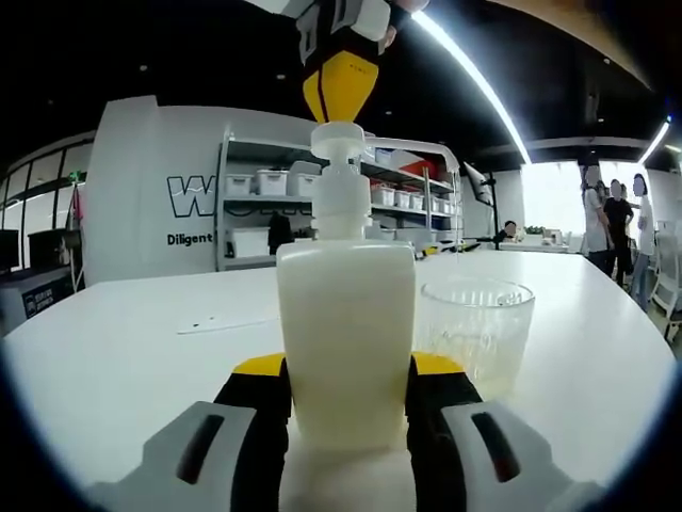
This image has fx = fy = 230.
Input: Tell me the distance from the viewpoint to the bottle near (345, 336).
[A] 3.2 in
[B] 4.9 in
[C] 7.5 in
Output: A
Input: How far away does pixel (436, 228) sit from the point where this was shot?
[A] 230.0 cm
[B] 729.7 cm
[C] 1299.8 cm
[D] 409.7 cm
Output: D
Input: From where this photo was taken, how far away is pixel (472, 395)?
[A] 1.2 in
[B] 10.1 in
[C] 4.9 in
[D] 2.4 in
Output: D
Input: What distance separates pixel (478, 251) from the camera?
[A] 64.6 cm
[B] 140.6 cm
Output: B
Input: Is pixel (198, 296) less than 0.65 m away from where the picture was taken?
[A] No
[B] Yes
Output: B
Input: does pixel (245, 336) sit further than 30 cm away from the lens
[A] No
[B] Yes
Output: A
